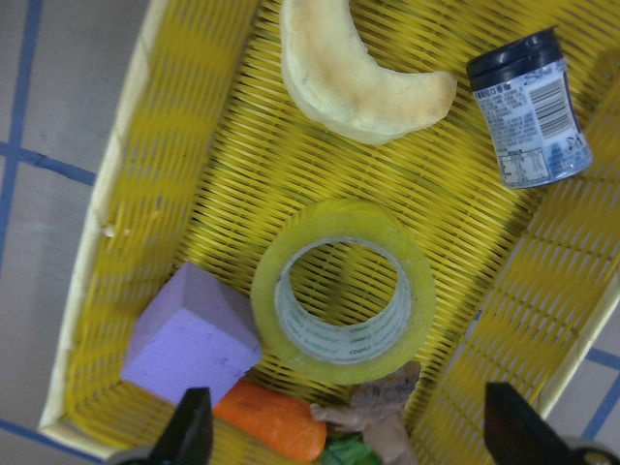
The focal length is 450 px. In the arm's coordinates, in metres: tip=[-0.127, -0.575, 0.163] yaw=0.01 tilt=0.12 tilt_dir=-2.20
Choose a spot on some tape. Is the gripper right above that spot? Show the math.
Tape: at (360, 353)
Going straight down, the gripper lands at: (346, 268)
Error right in the picture ≈ 0.010 m
Error up in the picture ≈ -0.046 m
Picture right, in the arm's axes = (cos(yaw), sin(yaw)) = (cos(0.01), sin(0.01)) = (1.000, 0.010)
Picture up, in the arm's axes = (-sin(yaw), cos(yaw)) = (-0.010, 1.000)
Move = error right × picture right + error up × picture up = 0.010 × (1.000, 0.010) + (-0.046) × (-0.010, 1.000) = (0.010, -0.046) m
Target = tip + move = (-0.127, -0.575) + (0.010, -0.046) = (-0.117, -0.621) m
Length of the move = √(0.010² + (-0.046)²) = 0.047 m
Lined up (within 0.02 m)? 0.047 ≥ 0.02, so no
